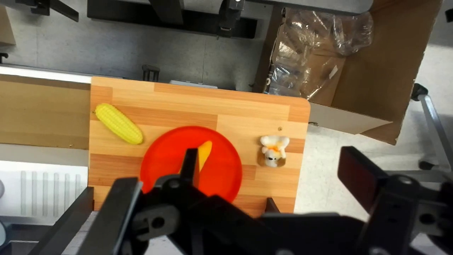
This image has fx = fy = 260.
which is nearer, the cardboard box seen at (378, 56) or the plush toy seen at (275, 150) The plush toy
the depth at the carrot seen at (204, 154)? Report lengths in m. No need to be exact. Around 0.45 metres
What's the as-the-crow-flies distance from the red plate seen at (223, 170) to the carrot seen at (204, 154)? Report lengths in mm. Around 54 millimetres
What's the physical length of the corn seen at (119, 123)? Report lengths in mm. Around 92 millimetres
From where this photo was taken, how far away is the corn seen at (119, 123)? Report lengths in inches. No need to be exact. Around 17 inches
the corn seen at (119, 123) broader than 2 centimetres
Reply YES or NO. YES
